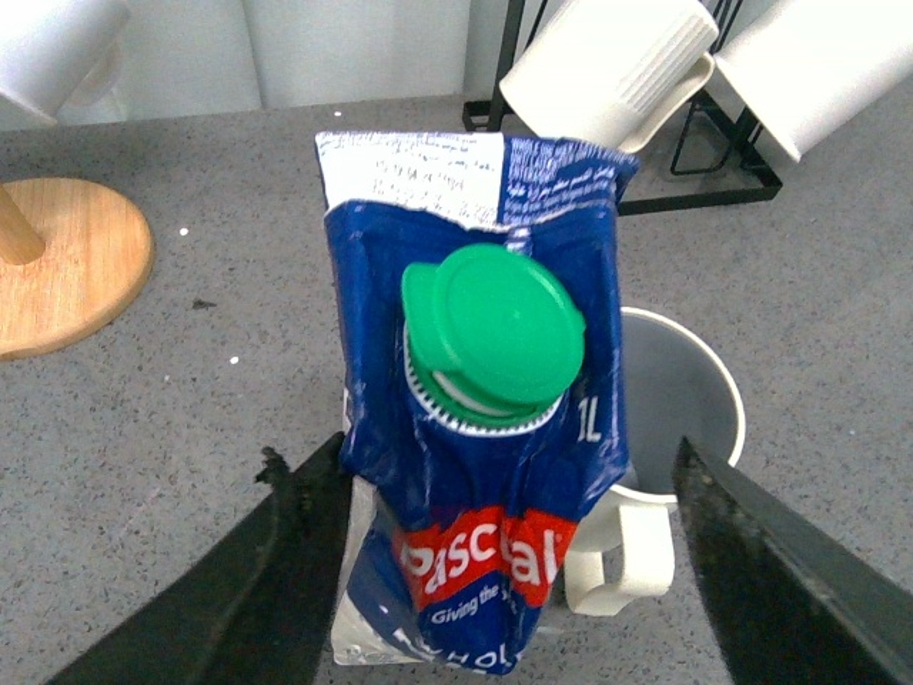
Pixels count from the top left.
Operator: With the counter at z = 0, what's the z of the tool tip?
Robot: I'd estimate 17.6 cm.
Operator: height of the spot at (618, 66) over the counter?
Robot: It's 12.0 cm up.
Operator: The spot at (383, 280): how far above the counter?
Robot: Its height is 20.3 cm.
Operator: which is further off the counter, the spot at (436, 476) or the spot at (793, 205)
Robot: The spot at (436, 476) is higher.
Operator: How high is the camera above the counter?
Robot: It's 26.9 cm up.
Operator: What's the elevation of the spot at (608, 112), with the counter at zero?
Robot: It's 9.7 cm up.
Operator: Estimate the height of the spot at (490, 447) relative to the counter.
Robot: Its height is 19.1 cm.
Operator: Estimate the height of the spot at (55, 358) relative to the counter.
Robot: It's 0.0 cm up.
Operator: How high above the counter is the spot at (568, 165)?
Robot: It's 21.0 cm up.
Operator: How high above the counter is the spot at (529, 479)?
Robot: Its height is 18.5 cm.
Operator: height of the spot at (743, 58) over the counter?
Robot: It's 10.9 cm up.
